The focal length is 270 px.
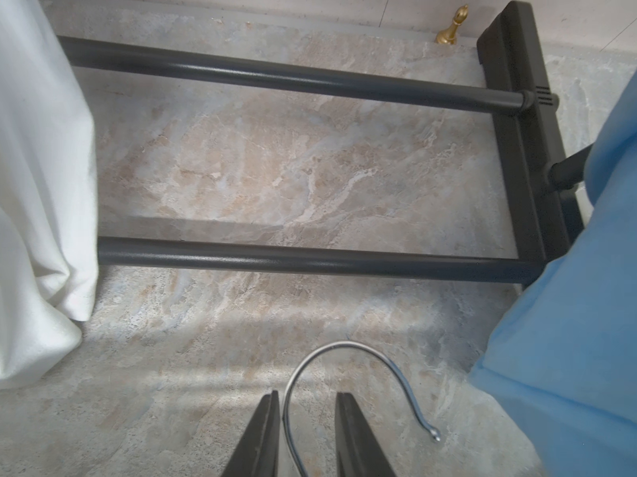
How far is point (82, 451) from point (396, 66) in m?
0.42

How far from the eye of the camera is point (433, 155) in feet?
0.91

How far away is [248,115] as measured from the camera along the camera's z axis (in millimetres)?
260

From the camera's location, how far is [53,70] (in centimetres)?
13.1

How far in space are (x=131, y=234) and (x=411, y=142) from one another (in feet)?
0.88

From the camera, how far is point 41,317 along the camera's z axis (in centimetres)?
16.1

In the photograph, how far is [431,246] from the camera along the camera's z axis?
0.25 metres

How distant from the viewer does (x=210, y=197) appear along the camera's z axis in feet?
0.76

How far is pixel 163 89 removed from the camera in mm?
254

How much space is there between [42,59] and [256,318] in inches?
7.15

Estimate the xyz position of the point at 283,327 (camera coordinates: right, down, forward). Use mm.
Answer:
(-29, 67, 209)

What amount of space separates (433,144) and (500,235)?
10.5 centimetres

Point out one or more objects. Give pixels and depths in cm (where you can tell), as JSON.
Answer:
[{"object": "thin silver metal hanger hook", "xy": [342, 344]}, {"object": "marbled floor", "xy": [287, 165], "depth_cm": 25.1}]

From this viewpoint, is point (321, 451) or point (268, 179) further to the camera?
point (268, 179)

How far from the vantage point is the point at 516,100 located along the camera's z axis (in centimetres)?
26.6

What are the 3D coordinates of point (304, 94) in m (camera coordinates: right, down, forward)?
(-0.015, -0.134, 0.277)

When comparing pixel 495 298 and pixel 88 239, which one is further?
pixel 495 298

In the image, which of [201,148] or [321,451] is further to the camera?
[201,148]
